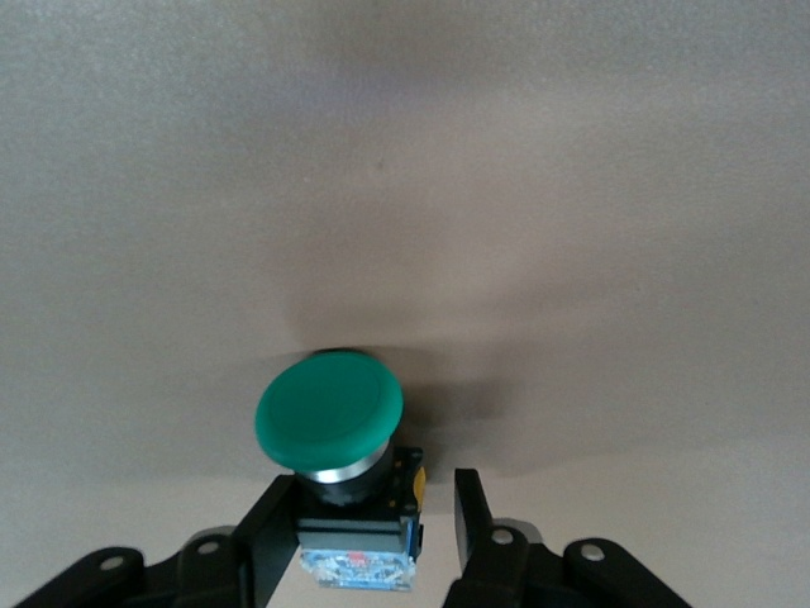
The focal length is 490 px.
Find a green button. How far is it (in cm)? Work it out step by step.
Pixel: (330, 411)
Opposite edges: (261, 445), (395, 378)
Apparent size = √((395 − 261)² + (445 − 378)²) = 150 px
Actual size ≈ 3.7 cm
Depth = focal length × actual size / apparent size = 490 × 3.7 / 150 = 12.1 cm
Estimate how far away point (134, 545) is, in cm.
19.5
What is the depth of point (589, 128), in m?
0.104
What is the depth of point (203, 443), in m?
0.161
